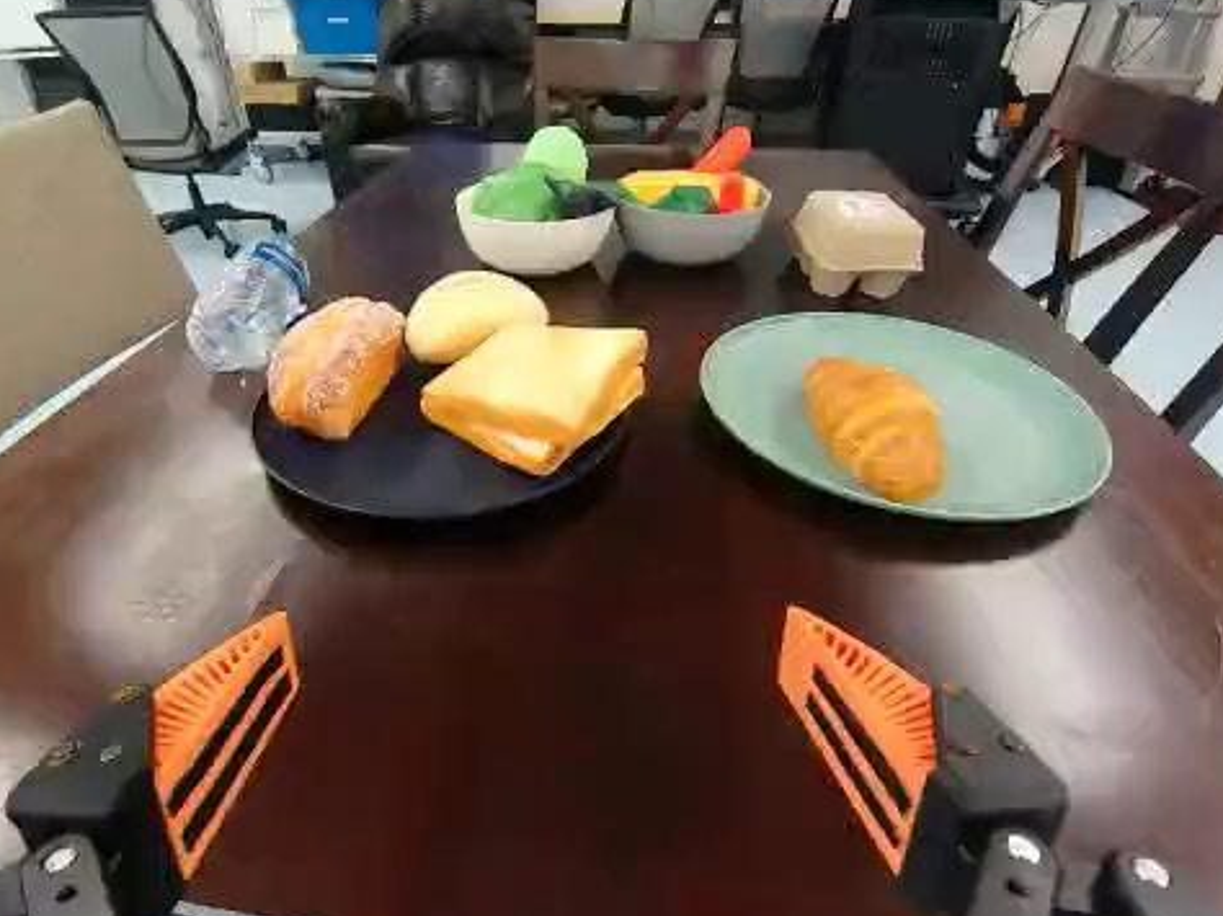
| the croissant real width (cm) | 7 |
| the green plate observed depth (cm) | 44 |
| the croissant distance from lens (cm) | 36 |
